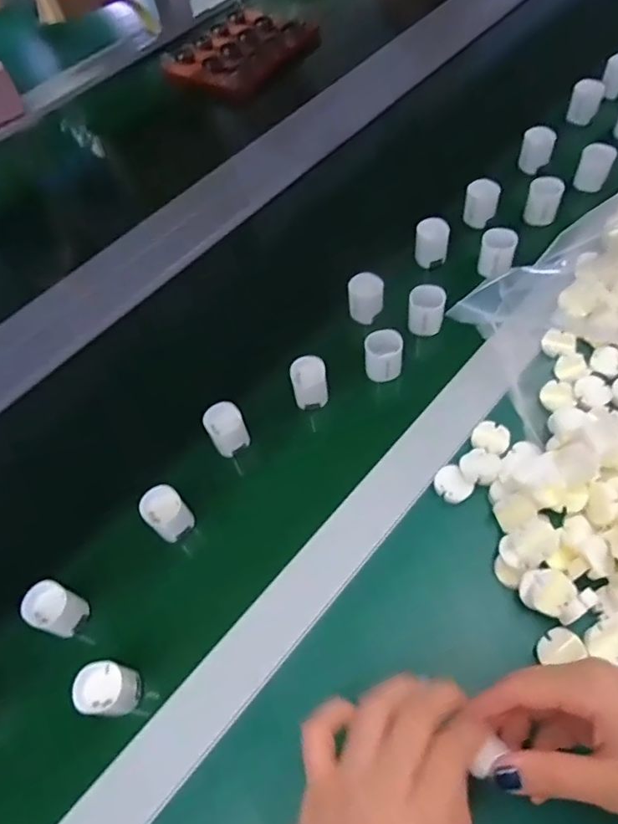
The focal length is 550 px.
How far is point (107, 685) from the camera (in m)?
0.34
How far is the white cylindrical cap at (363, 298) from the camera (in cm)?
51.4
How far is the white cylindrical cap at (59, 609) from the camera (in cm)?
38.9
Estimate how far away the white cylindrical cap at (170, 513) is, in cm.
41.8
